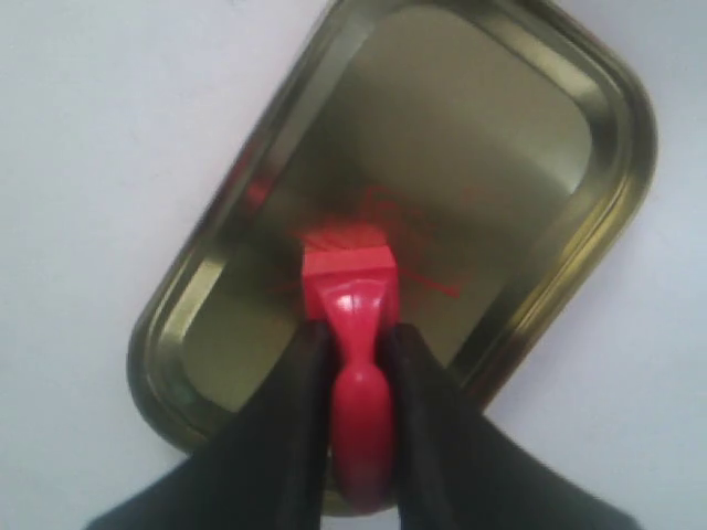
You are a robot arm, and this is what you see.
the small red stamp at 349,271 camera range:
11.5 centimetres
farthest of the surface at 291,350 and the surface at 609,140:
The surface at 609,140
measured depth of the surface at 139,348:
14.3 centimetres
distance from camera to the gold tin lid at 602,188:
14.2 centimetres
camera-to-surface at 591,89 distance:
13.6 centimetres
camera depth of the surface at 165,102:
13.3 centimetres
